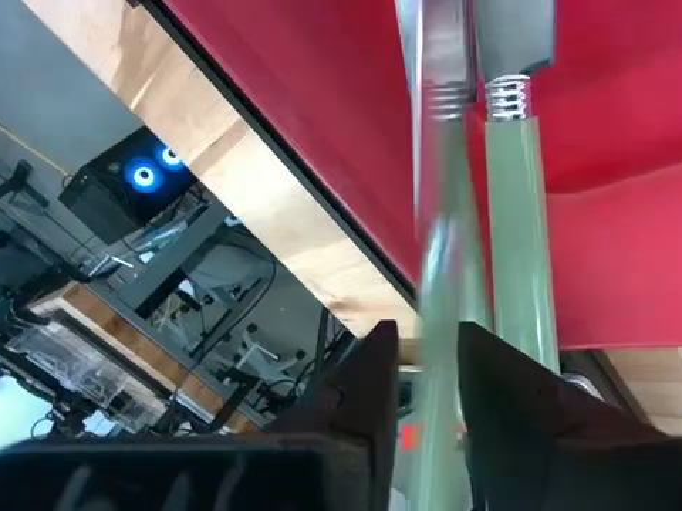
Question: Please determine how far apart the point at [661, 307] and the point at [195, 90] are. Give it in millimeters.
Answer: about 234 millimeters

Question: Farther one, the point at [229, 408] or the point at [40, 334]?
Answer: the point at [40, 334]

Question: Verify: the point at [661, 307] has smaller depth from the camera than the point at [330, 260].
Answer: yes

